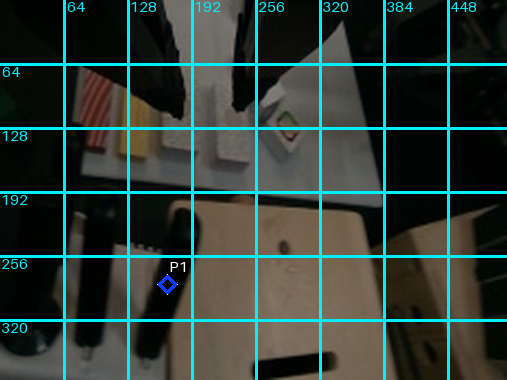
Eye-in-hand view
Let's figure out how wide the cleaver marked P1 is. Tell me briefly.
The width of the cleaver marked P1 is 0.4 inches.
